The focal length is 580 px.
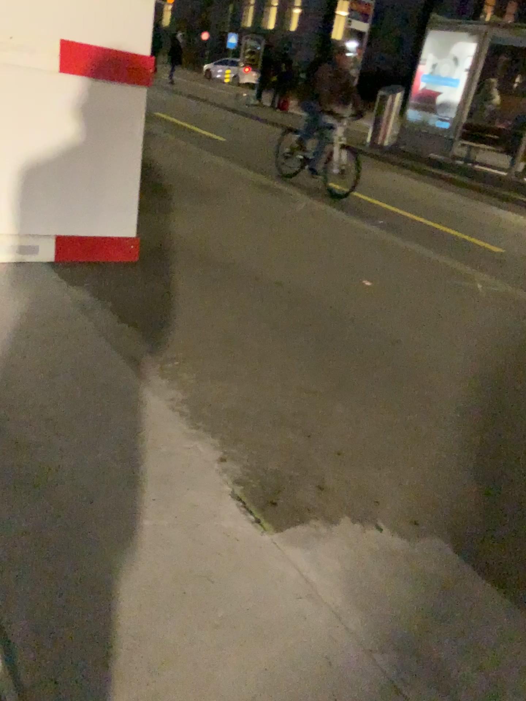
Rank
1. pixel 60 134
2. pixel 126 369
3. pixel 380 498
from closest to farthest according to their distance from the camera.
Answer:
pixel 380 498
pixel 126 369
pixel 60 134

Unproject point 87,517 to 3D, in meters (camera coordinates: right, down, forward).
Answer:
(-0.46, 0.46, 1.51)

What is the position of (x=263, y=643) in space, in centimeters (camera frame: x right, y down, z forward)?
(0, 67, 128)

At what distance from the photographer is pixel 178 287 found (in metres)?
3.24

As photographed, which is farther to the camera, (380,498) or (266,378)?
(266,378)

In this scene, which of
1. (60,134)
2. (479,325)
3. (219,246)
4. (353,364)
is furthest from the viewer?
(219,246)

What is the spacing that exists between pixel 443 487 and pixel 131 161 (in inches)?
93.3

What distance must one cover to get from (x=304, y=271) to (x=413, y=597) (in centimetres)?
276

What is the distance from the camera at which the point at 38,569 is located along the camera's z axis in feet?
4.39

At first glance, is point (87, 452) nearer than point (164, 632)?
No

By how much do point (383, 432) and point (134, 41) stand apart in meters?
2.31

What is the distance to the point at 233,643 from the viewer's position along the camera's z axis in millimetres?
1267

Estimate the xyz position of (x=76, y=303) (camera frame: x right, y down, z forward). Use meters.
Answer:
(-0.89, -0.19, 2.79)

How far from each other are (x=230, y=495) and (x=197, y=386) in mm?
642

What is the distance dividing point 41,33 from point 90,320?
140 centimetres

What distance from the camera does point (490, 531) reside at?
5.98 ft

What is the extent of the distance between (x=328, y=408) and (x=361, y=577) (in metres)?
0.88

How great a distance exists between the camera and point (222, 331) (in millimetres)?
2803

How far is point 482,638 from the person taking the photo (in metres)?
1.42

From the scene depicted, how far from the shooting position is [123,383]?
217 cm

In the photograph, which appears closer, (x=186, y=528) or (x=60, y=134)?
(x=186, y=528)

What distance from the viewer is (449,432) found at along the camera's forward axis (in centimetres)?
234

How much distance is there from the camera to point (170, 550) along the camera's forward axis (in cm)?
147
